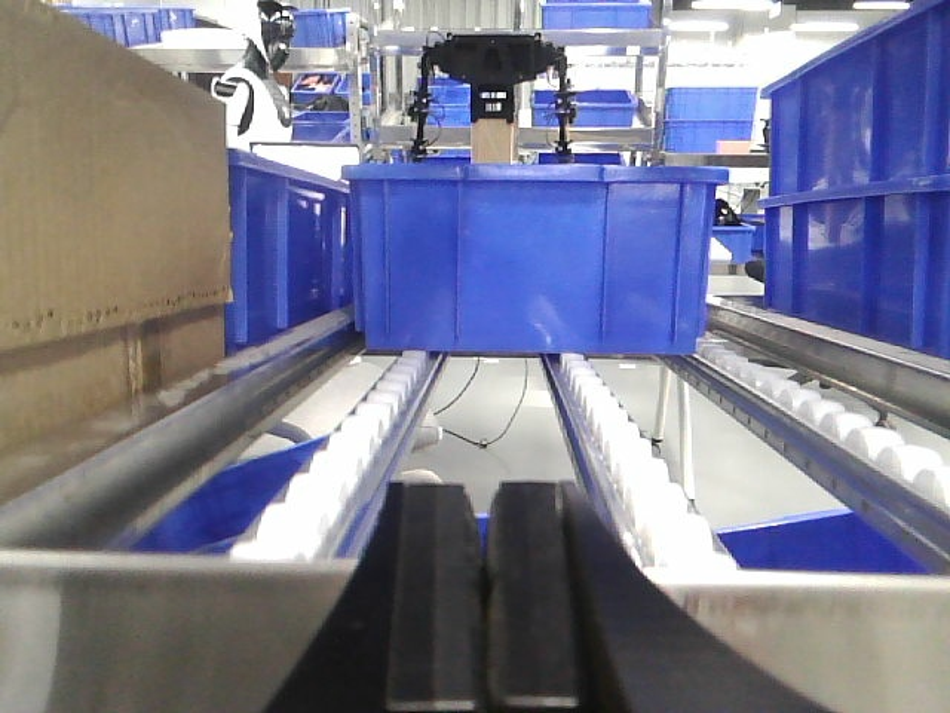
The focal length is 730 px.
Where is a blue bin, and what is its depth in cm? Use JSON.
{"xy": [483, 259], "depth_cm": 66.3}
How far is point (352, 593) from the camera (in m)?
0.087
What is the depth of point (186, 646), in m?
0.177
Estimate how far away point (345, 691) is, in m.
0.069
